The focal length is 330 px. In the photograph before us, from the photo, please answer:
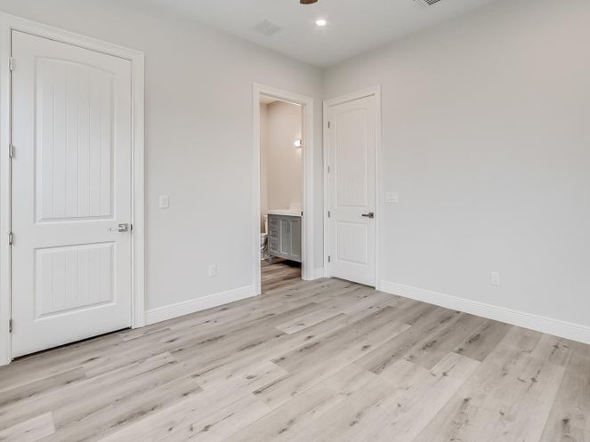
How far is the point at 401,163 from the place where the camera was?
3.58 metres

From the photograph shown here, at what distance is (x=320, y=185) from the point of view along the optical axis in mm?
4521

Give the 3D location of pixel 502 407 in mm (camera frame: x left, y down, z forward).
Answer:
(-1169, 1043, 1752)

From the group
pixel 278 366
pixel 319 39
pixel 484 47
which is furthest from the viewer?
pixel 319 39

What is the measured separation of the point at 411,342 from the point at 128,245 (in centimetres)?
256

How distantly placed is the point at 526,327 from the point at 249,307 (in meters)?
2.64

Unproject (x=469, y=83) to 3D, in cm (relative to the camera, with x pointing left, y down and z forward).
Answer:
(-172, -136, 294)

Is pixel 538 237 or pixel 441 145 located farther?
pixel 441 145

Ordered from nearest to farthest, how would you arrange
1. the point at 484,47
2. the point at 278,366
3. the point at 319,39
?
the point at 278,366 → the point at 484,47 → the point at 319,39

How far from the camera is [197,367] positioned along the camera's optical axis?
243cm

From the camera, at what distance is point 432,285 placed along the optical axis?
3378 millimetres

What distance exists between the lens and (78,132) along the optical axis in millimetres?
2822

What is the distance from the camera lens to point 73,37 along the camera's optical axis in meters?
2.76

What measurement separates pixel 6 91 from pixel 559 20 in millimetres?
4238

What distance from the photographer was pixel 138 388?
2234mm

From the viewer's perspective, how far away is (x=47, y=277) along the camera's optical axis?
9.17 feet

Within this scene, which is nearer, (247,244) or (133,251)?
(133,251)

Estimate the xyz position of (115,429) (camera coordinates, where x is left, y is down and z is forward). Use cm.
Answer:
(89, 105, 187)

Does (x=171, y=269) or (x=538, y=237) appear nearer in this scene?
(x=538, y=237)

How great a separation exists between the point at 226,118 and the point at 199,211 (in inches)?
40.7

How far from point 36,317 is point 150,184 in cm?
129

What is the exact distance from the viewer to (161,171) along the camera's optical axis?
3.24 meters

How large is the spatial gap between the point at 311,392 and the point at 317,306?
4.83 feet
